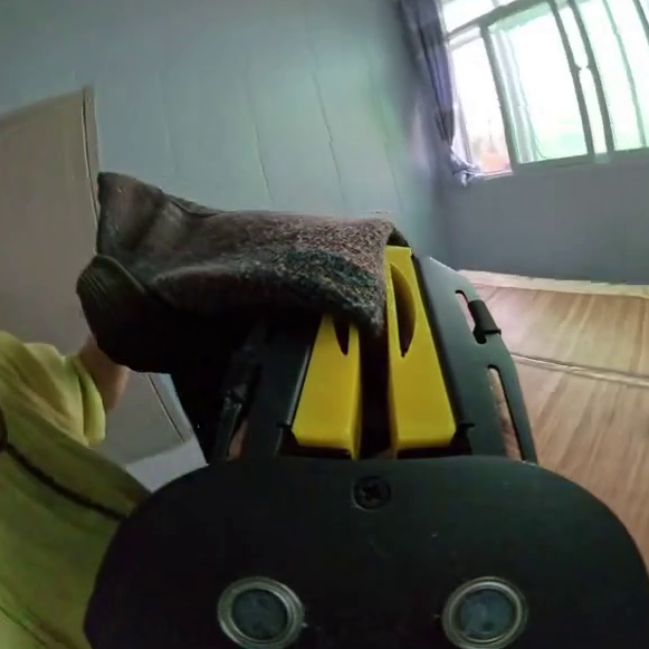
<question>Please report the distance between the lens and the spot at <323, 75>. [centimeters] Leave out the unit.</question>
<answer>164</answer>
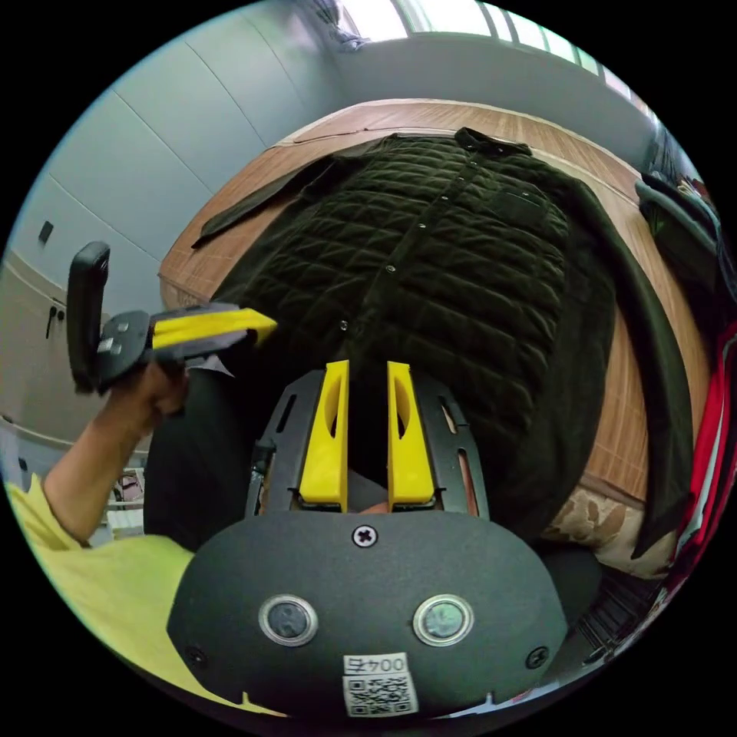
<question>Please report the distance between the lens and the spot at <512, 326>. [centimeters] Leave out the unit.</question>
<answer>19</answer>
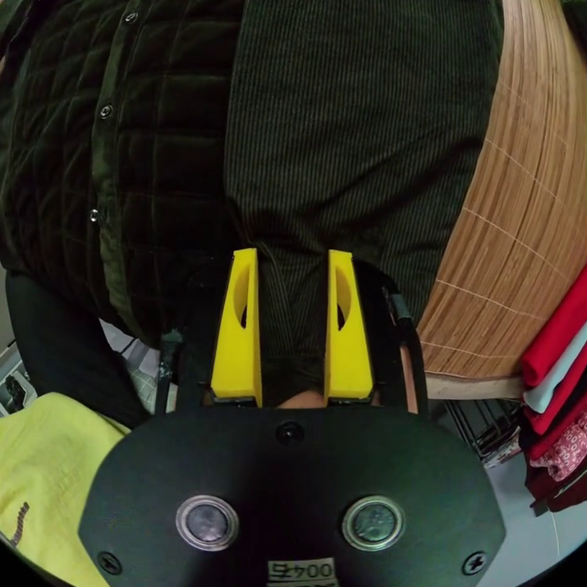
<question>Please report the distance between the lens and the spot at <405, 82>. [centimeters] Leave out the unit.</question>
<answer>9</answer>
